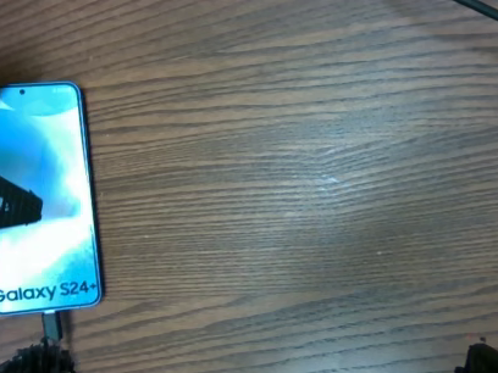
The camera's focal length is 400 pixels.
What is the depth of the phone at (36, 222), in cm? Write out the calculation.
Real size ~ 16.1 cm
Opposite edges: (22, 84), (46, 311)
Size in the image = sqrt((46 - 22)**2 + (311 - 84)**2) = 228 px
Distance = focal length * real size / size in the image = 400 * 16.1 / 228 = 28.2 cm
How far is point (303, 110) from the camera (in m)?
0.252
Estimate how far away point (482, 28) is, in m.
0.228
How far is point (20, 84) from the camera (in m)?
0.275
